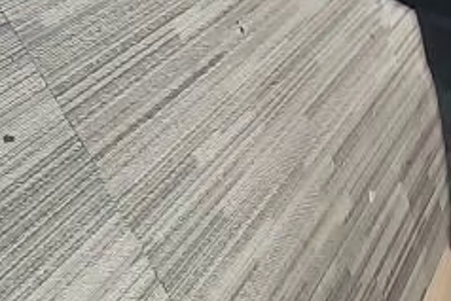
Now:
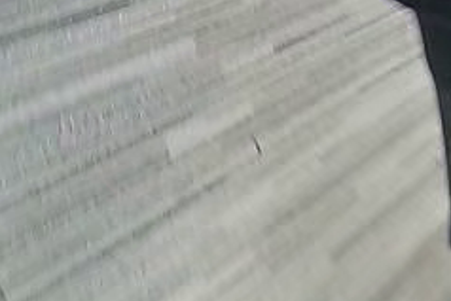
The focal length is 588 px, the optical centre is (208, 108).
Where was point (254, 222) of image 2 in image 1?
[248, 88]
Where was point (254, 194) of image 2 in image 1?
[244, 65]
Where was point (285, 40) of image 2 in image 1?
out of view
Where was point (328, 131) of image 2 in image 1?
[290, 13]
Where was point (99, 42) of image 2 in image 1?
out of view
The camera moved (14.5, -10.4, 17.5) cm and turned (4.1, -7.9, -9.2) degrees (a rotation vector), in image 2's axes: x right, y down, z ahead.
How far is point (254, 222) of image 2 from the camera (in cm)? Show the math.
Match in image 1: (248, 88)
Lens distortion: small
Corrected for the turn = (248, 88) rotated by (-4.1, 7.9, 9.2) degrees = (330, 143)
Disparity in y = 143 - 222 = -79 px
Pixels from centre = 143 - 108 = 35 px
Depth = (focal length * move down - pixels from centre * move ahead) / disparity = (588 * (-10.4) - 35 * 17.5) / (-79) = (-6115.2 - 612.5) / (-79) = -6727.7 / (-79) = 85.2 cm
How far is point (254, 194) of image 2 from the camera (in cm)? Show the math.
Match in image 1: (244, 65)
Lens distortion: small
Corrected for the turn = (244, 65) rotated by (-4.1, 7.9, 9.2) degrees = (329, 120)
Disparity in x = 329 - 254 = 75 px
Pixels from centre = 329 - 208 = 121 px
Depth = (focal length * move right - pixels from centre * move ahead) / disparity = (588 * 14.5 - 121 * 17.5) / 75 = (8526 - 2117.5) / 75 = 6408.5 / 75 = 85.4 cm
